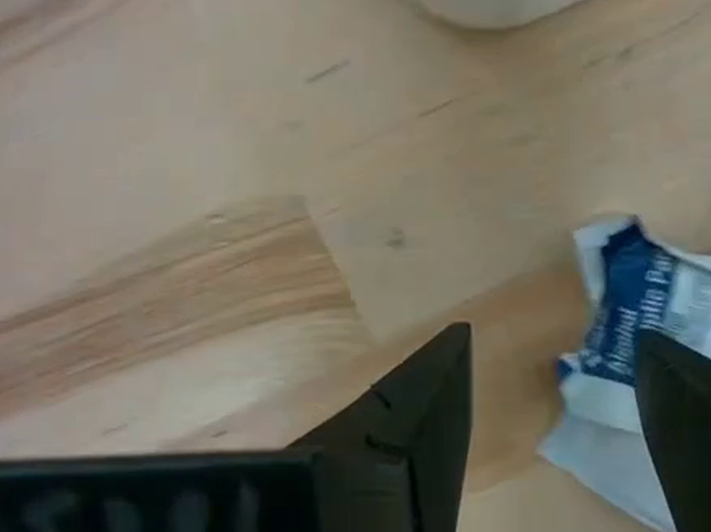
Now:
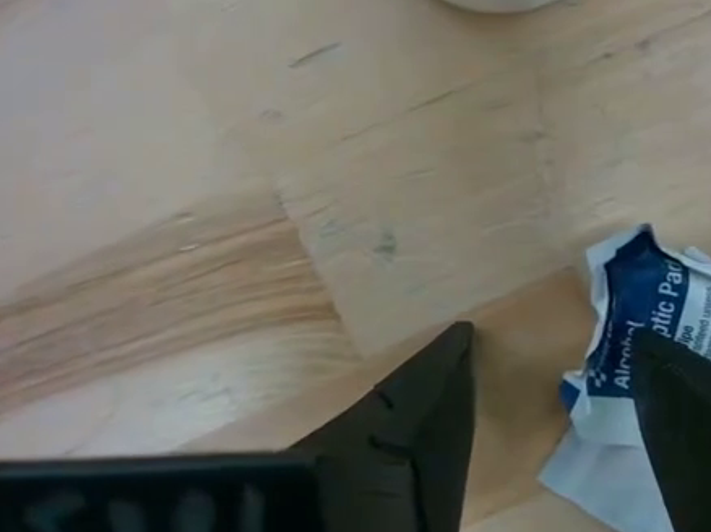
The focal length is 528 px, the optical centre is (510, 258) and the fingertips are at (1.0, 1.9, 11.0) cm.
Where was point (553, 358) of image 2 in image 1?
[550, 339]
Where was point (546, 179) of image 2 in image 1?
[538, 177]
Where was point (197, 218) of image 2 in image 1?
[226, 218]
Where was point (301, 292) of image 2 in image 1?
[321, 283]
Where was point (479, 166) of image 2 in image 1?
[477, 167]
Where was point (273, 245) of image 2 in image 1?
[296, 241]
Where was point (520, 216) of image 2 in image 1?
[515, 211]
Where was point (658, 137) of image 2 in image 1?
[640, 136]
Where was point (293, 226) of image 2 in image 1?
[312, 224]
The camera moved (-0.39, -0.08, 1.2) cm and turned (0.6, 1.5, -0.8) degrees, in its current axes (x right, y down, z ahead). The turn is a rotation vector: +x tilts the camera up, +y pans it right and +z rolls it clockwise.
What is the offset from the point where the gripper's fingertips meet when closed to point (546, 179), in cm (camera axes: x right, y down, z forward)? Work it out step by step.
Match in image 1: (538, 177)
Lens distortion: small
With the camera's turn undone = (538, 177) rotated by (-0.6, -1.5, 0.8) degrees = (525, 183)
Disparity in x = 525 - 546 = -21 px
Pixels from centre = 525 - 510 = 15 px
Depth = (focal length * move right - pixels from centre * move ahead) / disparity = (528 * (-0.39) - 15 * 1.2) / (-21) = (-205.92 - 18) / (-21) = -223.92 / (-21) = 10.7 cm
Right of the camera = (x - centre x) * depth / focal length = (546 - 510) * 10.7 / 528 = 0.7 cm
Down from the camera = (y - centre y) * depth / focal length = (179 - 258) * 10.7 / 528 = -1.6 cm
From the fingertips = (right, down, depth) - fingertips = (0.7, -1.6, 10.7) - (1.0, 1.9, 11.0) = (-0.3, -3.5, -0.3) cm
Between the fingers? no
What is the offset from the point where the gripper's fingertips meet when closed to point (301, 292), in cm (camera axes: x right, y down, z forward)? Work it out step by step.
Match in image 1: (321, 283)
Lens distortion: small
With the camera's turn undone = (321, 283) rotated by (-0.6, -1.5, 0.8) degrees = (305, 286)
Disparity in y = 286 - 292 = -6 px, too small to triangulate
Depth ≈ 10.9 cm
Right of the camera = (x - centre x) * depth / focal length = (301 - 510) * 10.9 / 528 = -4.3 cm
Down from the camera = (y - centre y) * depth / focal length = (292 - 258) * 10.9 / 528 = 0.7 cm
From the fingertips = (right, down, depth) - fingertips = (-4.3, 0.7, 10.9) - (1.0, 1.9, 11.0) = (-5.3, -1.2, -0.1) cm
Between the fingers? no
